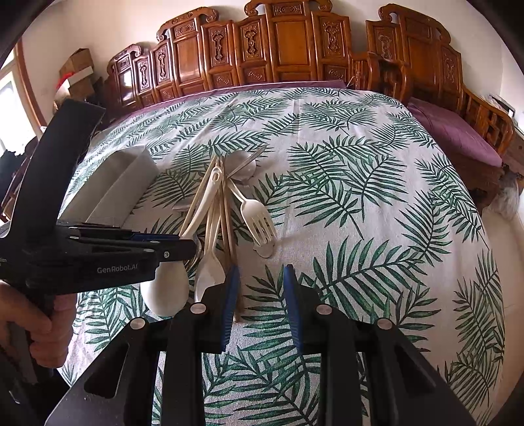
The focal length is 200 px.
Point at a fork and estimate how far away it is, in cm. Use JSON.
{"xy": [255, 215], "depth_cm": 19.3}
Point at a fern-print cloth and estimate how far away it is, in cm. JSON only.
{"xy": [379, 225], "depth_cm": 18.7}
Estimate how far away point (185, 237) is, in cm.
19.7
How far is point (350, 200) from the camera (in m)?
0.214
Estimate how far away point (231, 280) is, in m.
0.104
